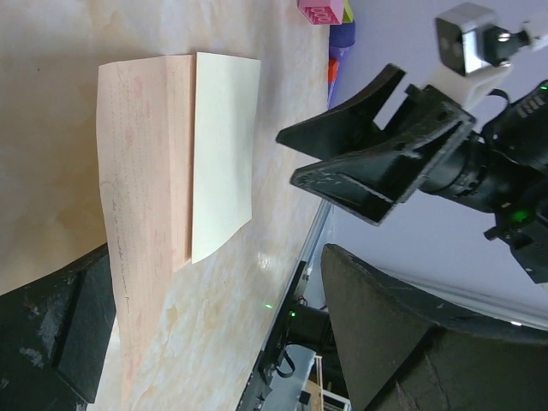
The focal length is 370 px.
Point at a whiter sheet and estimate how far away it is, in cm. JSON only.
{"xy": [228, 74], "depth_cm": 25.8}
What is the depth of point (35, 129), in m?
0.14
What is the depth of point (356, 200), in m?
0.30
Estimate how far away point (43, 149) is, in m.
0.14
